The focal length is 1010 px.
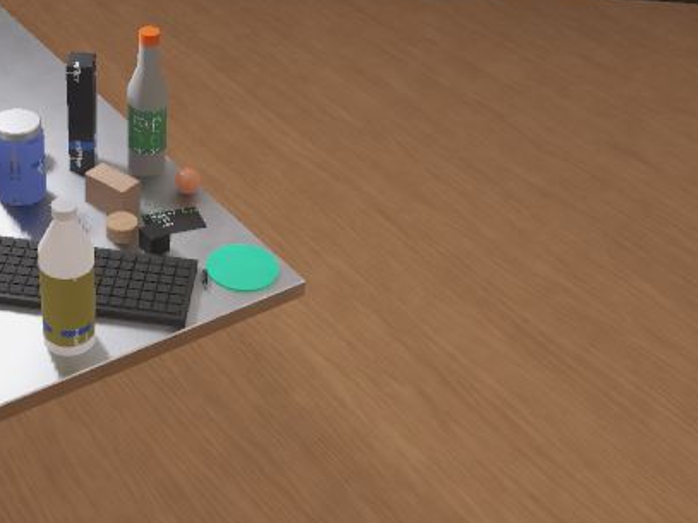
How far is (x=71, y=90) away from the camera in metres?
1.44

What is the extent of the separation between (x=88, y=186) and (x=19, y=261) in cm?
18.2

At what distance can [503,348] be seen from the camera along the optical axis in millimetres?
2656

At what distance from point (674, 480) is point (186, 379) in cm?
113.6

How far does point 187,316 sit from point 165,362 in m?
1.16

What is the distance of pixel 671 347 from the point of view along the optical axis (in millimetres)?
2759

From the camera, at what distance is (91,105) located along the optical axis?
145.8 cm

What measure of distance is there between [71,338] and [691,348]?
1.99 meters

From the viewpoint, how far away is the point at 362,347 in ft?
8.47

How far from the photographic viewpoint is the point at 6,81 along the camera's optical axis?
171.5 centimetres

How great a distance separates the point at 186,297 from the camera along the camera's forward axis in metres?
1.31

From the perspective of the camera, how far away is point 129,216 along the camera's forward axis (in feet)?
4.65

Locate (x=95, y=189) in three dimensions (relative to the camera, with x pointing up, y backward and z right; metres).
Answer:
(0.106, -1.445, -0.371)

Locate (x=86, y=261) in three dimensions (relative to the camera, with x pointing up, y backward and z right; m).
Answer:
(0.000, -1.145, -0.304)

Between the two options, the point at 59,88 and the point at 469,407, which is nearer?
the point at 59,88

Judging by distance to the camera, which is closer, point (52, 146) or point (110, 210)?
point (110, 210)

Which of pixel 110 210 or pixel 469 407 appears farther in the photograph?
pixel 469 407
